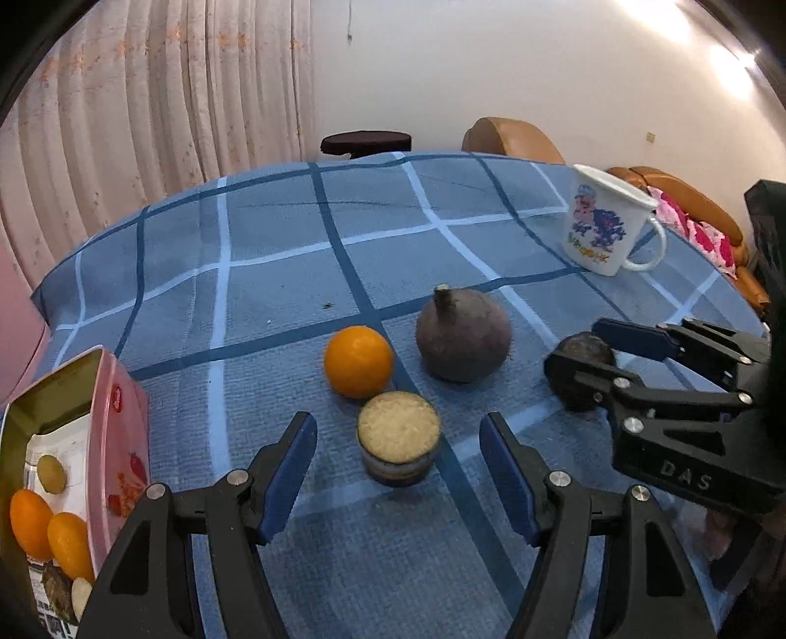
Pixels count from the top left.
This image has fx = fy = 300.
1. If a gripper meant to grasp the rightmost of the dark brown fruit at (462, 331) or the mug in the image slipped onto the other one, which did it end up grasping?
the dark brown fruit
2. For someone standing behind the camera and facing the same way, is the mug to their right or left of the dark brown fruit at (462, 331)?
right
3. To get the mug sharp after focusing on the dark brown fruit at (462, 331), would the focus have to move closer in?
no
